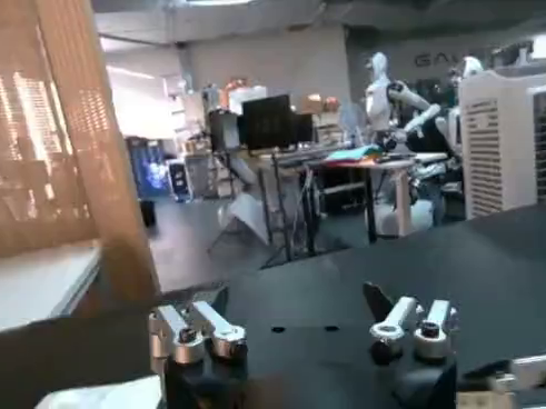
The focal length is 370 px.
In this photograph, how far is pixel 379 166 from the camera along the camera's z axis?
1843mm

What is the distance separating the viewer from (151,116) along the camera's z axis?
6108 mm

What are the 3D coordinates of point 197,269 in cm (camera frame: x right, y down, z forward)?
(-65.4, 56.5, 320.6)

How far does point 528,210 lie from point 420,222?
241.4 cm

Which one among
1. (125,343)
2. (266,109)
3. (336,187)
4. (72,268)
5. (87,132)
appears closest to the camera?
(125,343)

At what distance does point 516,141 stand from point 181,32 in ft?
18.085

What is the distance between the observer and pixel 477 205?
170.8 cm

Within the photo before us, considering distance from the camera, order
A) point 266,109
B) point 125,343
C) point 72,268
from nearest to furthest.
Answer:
point 125,343
point 72,268
point 266,109

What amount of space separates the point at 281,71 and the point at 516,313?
6023mm

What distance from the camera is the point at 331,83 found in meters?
6.065

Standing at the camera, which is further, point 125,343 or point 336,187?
point 336,187

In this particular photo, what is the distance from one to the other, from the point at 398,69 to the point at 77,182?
597.4 centimetres

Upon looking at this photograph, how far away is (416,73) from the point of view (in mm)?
6025

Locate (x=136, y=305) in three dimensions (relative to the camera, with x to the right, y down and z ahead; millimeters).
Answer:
(-228, 168, 617)

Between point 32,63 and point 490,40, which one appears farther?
point 490,40

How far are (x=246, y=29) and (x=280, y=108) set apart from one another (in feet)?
13.051

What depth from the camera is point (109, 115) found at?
3.210 feet

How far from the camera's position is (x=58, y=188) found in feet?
3.917

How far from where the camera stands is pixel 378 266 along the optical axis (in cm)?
60.8

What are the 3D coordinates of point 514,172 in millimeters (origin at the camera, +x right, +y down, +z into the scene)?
(938, -123, 1398)

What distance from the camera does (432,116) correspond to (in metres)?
2.641

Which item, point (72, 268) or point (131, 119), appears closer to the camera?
point (72, 268)

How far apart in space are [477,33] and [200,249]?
220.76 inches
